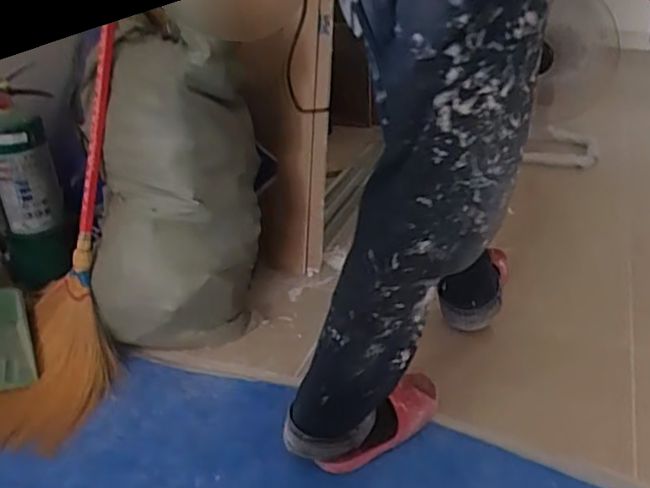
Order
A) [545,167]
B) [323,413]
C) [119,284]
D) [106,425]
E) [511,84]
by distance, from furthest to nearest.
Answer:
[545,167] > [119,284] > [106,425] > [323,413] > [511,84]

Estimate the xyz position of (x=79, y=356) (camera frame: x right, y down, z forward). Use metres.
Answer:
(-0.485, 0.223, 1.241)

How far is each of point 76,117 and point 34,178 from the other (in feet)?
0.700

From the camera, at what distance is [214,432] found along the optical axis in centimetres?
110.3

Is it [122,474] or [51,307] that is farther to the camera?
[51,307]

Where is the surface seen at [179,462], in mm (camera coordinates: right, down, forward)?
(-244, 365, 1050)

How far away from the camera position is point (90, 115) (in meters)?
1.225

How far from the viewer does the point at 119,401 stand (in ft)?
3.826

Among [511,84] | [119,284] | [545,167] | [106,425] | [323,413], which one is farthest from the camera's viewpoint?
[545,167]

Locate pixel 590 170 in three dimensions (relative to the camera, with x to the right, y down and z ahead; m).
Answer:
(0.815, -0.224, 1.926)

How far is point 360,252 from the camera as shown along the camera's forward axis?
0.864m

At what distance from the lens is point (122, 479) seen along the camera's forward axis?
101.9 centimetres

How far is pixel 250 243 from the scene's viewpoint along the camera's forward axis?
125.8 cm

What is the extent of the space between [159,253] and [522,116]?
732mm

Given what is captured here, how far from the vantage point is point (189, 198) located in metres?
1.161

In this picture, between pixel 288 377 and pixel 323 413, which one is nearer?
pixel 323 413

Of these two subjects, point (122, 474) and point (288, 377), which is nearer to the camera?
point (122, 474)

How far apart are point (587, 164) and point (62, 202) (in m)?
1.486

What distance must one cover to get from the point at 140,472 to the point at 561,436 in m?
0.786

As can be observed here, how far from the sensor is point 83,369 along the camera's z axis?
124.0 cm

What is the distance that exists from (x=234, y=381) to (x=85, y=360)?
302 millimetres

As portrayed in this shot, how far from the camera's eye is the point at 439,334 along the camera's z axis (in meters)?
1.293

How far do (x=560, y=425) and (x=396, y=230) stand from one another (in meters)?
0.658
